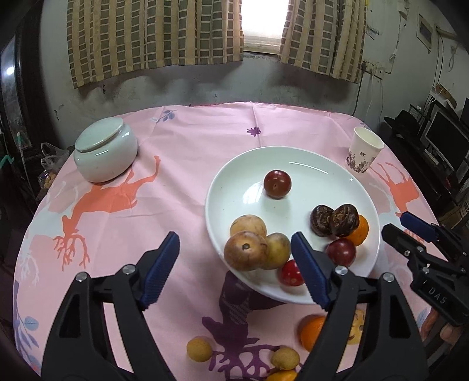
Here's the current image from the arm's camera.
Q: Seen through the front of a slide of this image, which side holds the paper cup near (367, 144), left or right?
A: right
Q: Suppose the round brown fruit near (245, 251) is to be moved into the paper cup near (367, 144)'s column of the photo. Is the needed shift toward the right?
A: yes
Q: If this were one lens of a stereo pair, which would show the larger disparity between left and right images: the cherry tomato near (292, 277) or the paper cup near (367, 144)?
A: the cherry tomato
